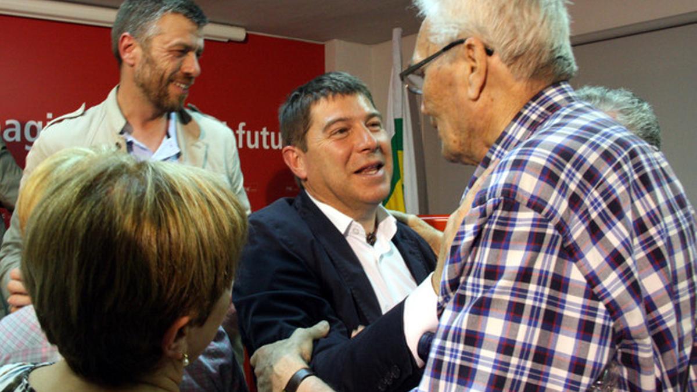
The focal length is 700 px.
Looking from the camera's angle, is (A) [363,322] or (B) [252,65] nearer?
(A) [363,322]

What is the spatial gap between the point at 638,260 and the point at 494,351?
0.75 feet

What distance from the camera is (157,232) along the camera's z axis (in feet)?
3.20

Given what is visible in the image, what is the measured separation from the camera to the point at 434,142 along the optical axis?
6.25m

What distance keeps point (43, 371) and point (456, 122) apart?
75 centimetres

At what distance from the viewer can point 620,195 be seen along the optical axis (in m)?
0.92

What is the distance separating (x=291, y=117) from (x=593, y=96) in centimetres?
91

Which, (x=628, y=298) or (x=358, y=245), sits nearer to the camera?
(x=628, y=298)

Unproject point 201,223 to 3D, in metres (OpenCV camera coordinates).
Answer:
(-0.21, 0.04, 1.02)

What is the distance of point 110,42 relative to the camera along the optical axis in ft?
16.8

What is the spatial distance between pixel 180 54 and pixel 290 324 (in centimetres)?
126

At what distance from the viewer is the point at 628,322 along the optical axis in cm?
89

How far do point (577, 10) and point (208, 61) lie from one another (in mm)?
2868

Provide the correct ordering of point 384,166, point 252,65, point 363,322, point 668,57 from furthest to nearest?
1. point 252,65
2. point 668,57
3. point 384,166
4. point 363,322

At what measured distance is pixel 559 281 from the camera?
0.89 metres

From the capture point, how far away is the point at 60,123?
236cm

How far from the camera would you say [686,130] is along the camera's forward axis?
180 inches

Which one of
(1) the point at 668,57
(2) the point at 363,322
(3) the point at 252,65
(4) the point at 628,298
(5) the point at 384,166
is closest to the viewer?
(4) the point at 628,298

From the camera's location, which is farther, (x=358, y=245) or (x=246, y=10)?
(x=246, y=10)

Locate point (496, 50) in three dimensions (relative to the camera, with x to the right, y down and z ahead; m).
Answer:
(0.24, -0.23, 1.12)

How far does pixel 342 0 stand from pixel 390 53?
156cm

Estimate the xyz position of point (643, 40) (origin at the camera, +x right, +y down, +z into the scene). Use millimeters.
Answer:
(2018, -1064, 4805)

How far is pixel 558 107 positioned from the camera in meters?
1.08
